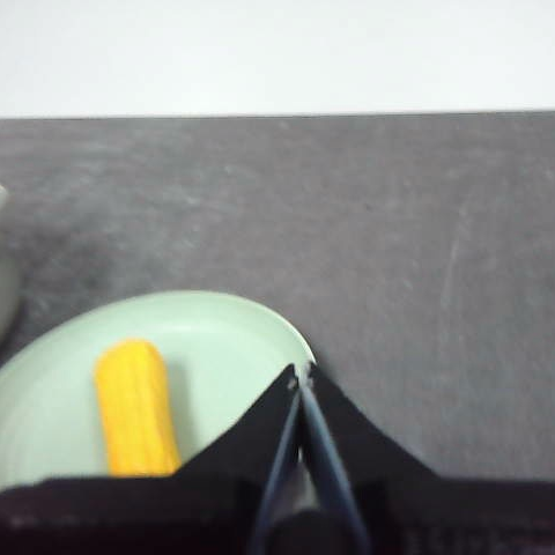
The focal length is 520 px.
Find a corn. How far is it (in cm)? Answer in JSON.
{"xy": [137, 405], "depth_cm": 27.9}
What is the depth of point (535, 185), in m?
0.54
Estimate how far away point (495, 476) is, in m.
0.27
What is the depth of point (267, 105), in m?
0.79
